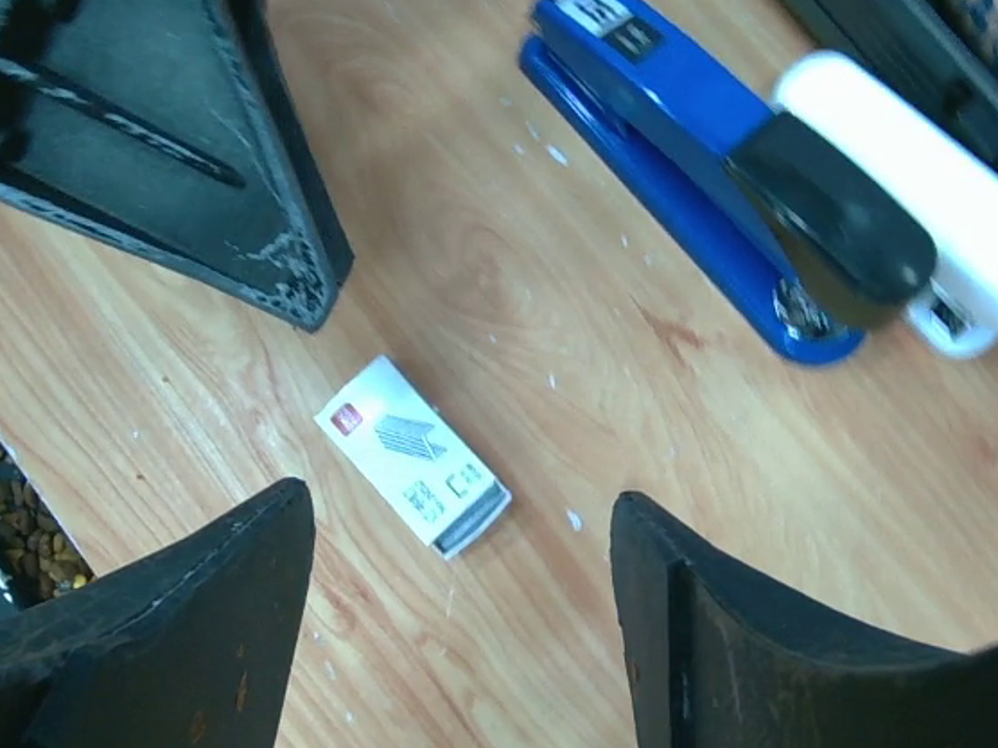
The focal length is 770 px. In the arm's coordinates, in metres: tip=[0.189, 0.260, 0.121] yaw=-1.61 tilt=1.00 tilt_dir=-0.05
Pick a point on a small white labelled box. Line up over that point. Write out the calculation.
Small white labelled box: pixel (410, 454)
Where the gripper would land: (469, 500)
Offset right in the image ~ -0.019 m
Offset up in the image ~ 0.014 m
Image right, in the arm's axes = (cos(yaw), sin(yaw)) = (cos(-1.61), sin(-1.61)) = (-0.039, -0.999)
Image up, in the arm's axes = (-sin(yaw), cos(yaw)) = (0.999, -0.039)
Move = offset right * image right + offset up * image up = -0.019 * (-0.039, -0.999) + 0.014 * (0.999, -0.039) = (0.015, 0.018) m
Target = tip + move = (0.189, 0.260) + (0.015, 0.018) = (0.204, 0.278) m
Distance to move = sqrt(0.015**2 + 0.018**2) = 0.023 m
Lined up already (within 0.02 m)? 0.023 >= 0.02, so no
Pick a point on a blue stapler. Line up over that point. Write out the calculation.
Blue stapler: pixel (796, 232)
Where the gripper would land: (469, 500)
Offset right in the image ~ 0.088 m
Offset up in the image ~ 0.071 m
Image right, in the arm's axes = (cos(yaw), sin(yaw)) = (cos(-1.61), sin(-1.61)) = (-0.039, -0.999)
Image up, in the arm's axes = (-sin(yaw), cos(yaw)) = (0.999, -0.039)
Move = offset right * image right + offset up * image up = 0.088 * (-0.039, -0.999) + 0.071 * (0.999, -0.039) = (0.067, -0.091) m
Target = tip + move = (0.189, 0.260) + (0.067, -0.091) = (0.256, 0.169) m
Distance to move = sqrt(0.067**2 + (-0.091)**2) = 0.113 m
Lined up already (within 0.02 m)? 0.113 >= 0.02, so no
